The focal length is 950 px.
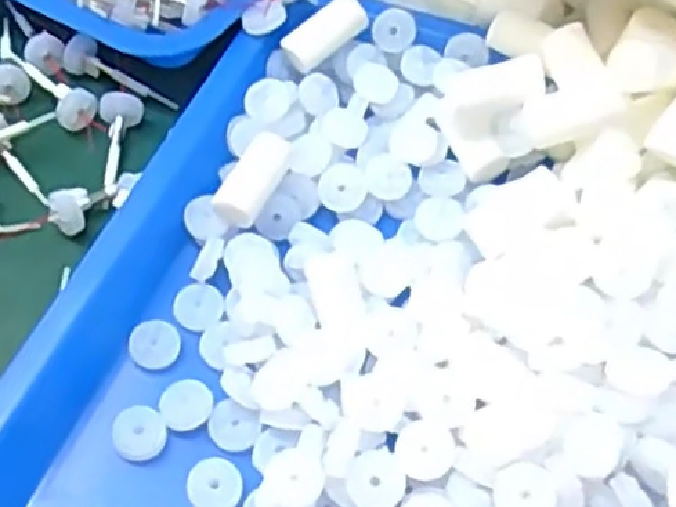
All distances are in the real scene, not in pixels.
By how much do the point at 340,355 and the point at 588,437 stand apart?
0.10 meters

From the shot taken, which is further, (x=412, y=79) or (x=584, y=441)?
(x=412, y=79)

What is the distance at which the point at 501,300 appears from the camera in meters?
0.38

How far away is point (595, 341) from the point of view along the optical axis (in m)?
0.35

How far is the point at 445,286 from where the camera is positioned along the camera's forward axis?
1.269 feet

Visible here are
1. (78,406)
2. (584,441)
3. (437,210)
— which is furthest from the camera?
(437,210)

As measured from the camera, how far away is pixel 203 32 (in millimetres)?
460

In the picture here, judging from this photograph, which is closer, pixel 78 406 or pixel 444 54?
pixel 78 406

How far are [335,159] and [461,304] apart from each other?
0.10 metres

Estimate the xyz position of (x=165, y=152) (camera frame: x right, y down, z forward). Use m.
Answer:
(-0.076, -0.044, 0.416)

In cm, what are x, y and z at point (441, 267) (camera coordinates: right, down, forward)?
(4.2, 0.6, 39.4)

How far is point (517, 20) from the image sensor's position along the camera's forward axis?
0.45 m

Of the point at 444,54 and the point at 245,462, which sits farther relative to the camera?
the point at 444,54

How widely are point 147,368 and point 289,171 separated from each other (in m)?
0.11

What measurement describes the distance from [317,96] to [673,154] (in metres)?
0.16

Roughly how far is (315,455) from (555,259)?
12.0cm

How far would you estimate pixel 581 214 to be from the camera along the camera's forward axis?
0.39 meters

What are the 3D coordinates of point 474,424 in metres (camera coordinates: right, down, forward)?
(0.049, 0.062, 0.348)

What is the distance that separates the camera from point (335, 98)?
1.495 feet

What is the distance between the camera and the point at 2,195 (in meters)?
0.44

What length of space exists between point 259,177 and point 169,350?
8.4 cm

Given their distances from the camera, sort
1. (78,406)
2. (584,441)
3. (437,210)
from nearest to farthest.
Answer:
(584,441) < (78,406) < (437,210)

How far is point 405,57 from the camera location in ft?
1.52
